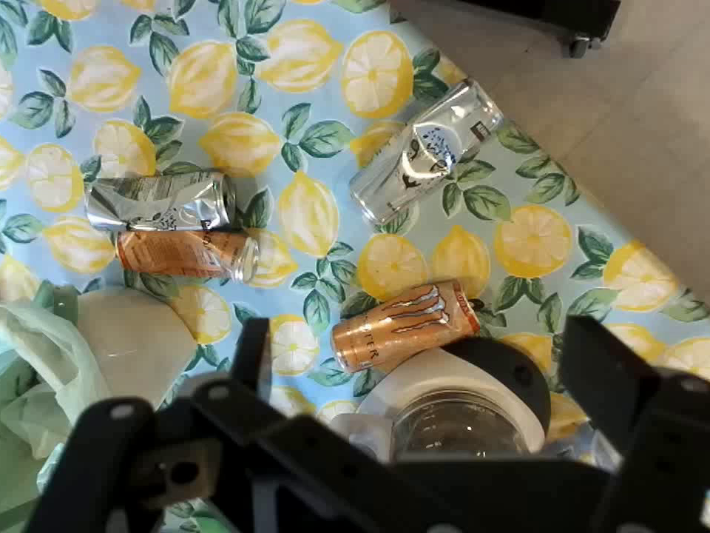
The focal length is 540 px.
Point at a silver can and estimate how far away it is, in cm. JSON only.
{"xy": [424, 151], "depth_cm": 49.8}
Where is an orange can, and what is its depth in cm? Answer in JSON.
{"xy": [185, 254], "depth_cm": 60.4}
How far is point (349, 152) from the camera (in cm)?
56.7
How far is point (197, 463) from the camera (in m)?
0.115
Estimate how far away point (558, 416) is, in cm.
60.7
